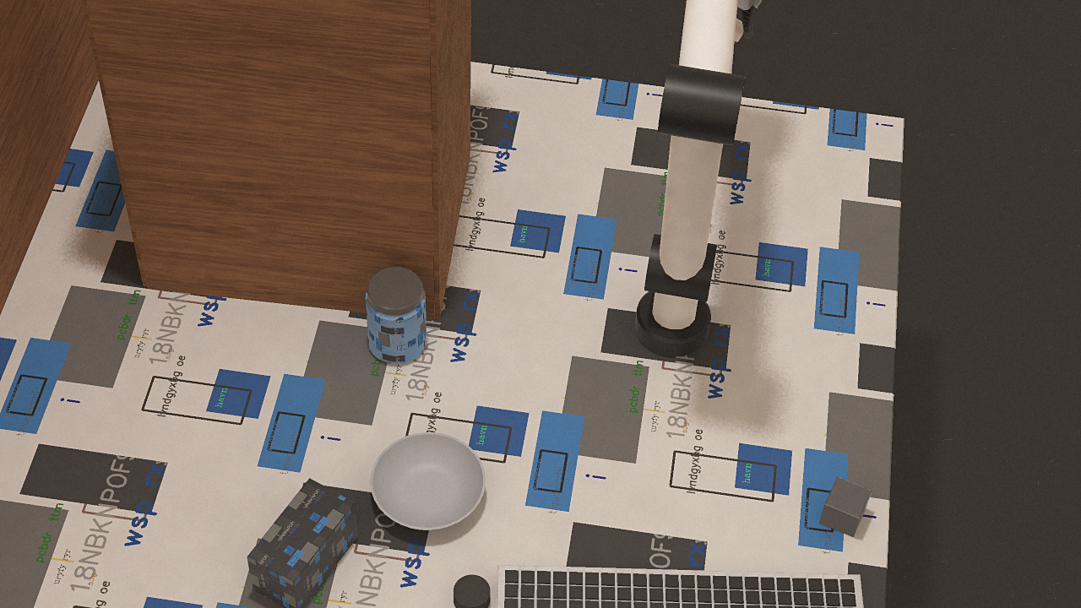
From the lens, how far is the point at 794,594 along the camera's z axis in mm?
2188

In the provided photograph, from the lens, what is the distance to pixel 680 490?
7.520 feet

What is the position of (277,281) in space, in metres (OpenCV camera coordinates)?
(-0.343, -0.029, 2.413)

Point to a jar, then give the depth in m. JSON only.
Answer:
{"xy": [396, 315], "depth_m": 2.312}

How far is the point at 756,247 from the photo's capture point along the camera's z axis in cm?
253.9

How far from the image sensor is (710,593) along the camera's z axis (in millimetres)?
2185

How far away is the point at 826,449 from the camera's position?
233.7 cm

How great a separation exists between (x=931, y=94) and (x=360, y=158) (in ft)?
6.081

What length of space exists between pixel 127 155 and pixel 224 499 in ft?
1.427

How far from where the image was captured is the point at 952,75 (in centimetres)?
377.7

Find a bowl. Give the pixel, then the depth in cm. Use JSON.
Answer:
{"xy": [427, 480], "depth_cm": 228.3}

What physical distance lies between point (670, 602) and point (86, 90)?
1.135m

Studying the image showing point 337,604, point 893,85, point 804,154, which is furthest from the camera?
point 893,85

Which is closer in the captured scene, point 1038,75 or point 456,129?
point 456,129

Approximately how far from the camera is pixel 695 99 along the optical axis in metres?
1.923

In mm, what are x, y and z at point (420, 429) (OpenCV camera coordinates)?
(-152, 158, 2334)

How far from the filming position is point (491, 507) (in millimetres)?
2267

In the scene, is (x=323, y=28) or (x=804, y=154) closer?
(x=323, y=28)

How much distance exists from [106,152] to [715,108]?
3.433 feet
